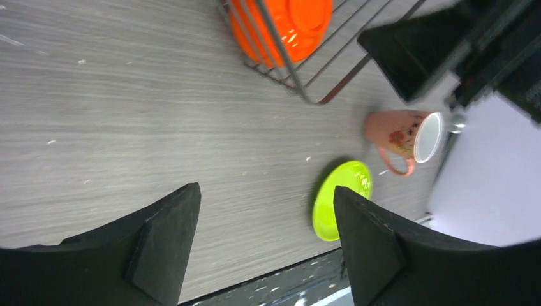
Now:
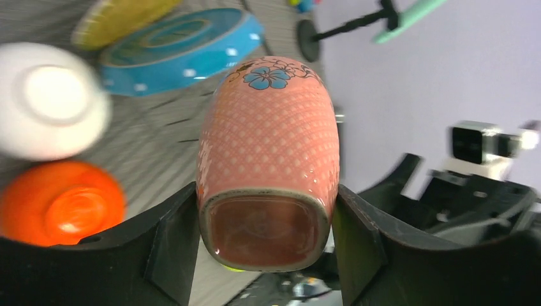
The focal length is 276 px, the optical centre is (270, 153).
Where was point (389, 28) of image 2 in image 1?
out of view
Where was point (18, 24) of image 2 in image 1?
out of view
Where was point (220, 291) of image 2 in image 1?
[298, 249]
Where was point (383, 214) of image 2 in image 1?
on the gripper
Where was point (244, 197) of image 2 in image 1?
moved
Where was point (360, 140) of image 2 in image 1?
[471, 160]
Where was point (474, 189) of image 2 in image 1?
out of view
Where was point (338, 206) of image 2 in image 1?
on the gripper
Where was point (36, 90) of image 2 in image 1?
out of view
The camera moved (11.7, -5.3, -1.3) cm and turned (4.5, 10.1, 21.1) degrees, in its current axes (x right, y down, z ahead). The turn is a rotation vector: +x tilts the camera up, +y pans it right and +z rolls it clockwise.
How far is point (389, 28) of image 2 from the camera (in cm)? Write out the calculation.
Same point in image 1: out of view, so can't triangulate
Estimated depth ~ 59.1 cm
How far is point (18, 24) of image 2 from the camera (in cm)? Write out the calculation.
Same point in image 1: out of view, so can't triangulate
Estimated depth ~ 29.4 cm
